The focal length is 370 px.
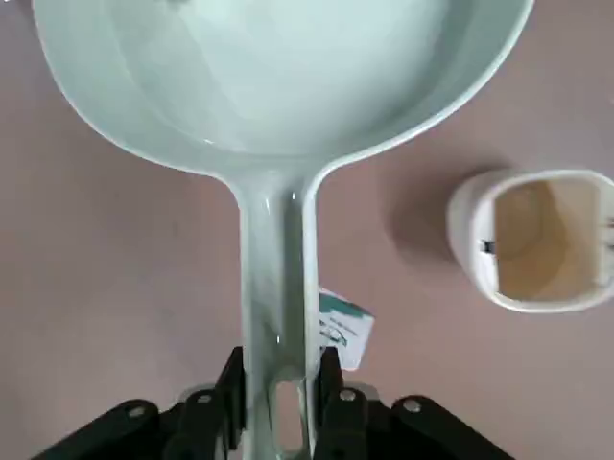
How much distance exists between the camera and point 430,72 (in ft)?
0.595

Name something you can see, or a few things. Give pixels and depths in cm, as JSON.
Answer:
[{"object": "dustpan", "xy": [279, 87], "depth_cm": 19.6}]

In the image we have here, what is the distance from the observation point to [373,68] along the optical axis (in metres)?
0.190

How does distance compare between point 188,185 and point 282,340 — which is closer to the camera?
point 282,340

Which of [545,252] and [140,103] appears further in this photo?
[545,252]

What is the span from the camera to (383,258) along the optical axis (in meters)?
0.482

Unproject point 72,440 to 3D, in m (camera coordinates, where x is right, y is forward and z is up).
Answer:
(-0.058, 0.090, -0.051)

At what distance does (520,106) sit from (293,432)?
1.434 feet

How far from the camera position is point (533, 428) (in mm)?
492

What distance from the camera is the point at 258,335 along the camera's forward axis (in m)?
0.139

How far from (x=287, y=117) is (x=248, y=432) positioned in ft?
0.484

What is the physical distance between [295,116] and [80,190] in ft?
1.536

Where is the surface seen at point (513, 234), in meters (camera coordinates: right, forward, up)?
(0.244, 0.438, -0.003)

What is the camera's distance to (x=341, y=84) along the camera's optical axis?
19.3 centimetres

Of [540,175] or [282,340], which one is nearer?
[282,340]

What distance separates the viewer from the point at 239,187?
146 mm

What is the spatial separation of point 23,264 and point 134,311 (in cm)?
19.6

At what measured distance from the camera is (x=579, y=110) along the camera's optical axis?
41.3cm
